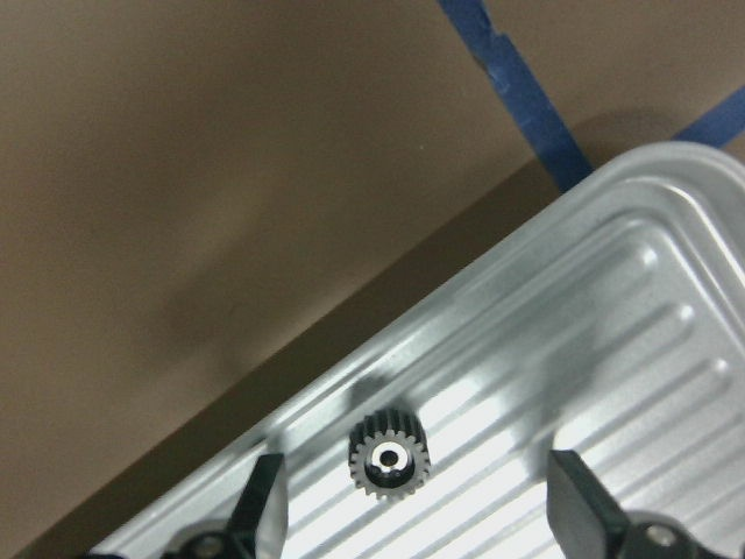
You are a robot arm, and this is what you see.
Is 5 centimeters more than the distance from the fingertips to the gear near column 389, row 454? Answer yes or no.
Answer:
Yes
